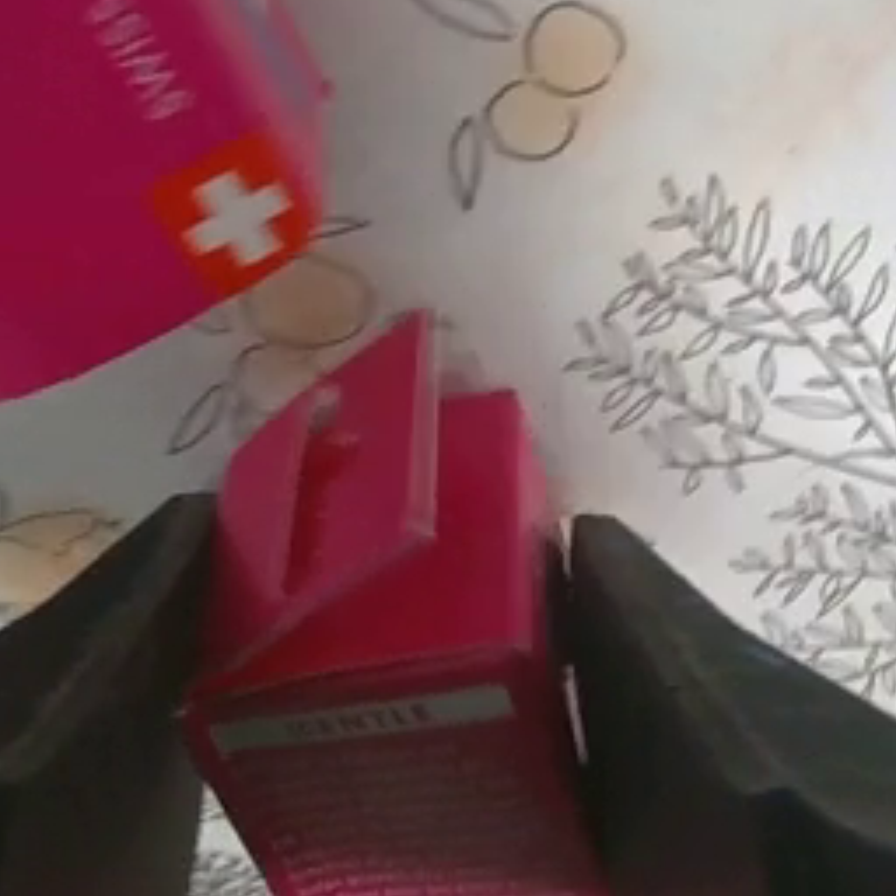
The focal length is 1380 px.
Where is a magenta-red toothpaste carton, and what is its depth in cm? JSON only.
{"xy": [400, 890], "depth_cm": 13.2}
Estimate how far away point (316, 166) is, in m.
0.102
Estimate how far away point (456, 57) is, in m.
0.130
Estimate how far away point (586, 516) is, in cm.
14.9
